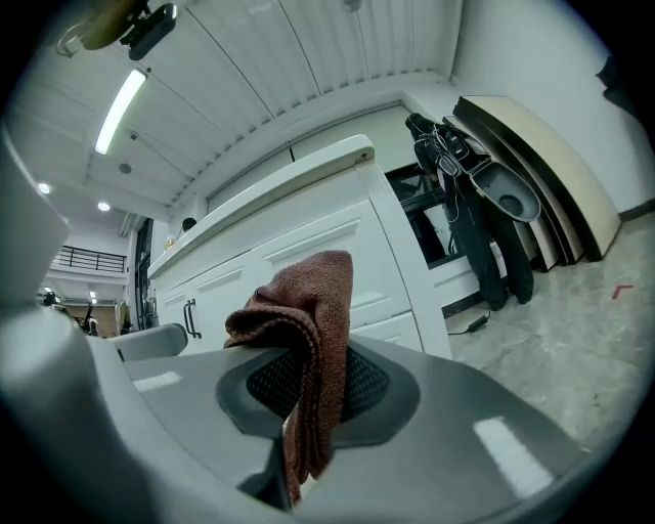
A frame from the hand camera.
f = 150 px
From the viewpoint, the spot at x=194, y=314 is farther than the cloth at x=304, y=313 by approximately 0.308m.
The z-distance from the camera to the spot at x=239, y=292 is 0.349m.
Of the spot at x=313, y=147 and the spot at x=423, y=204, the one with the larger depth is the spot at x=313, y=147.
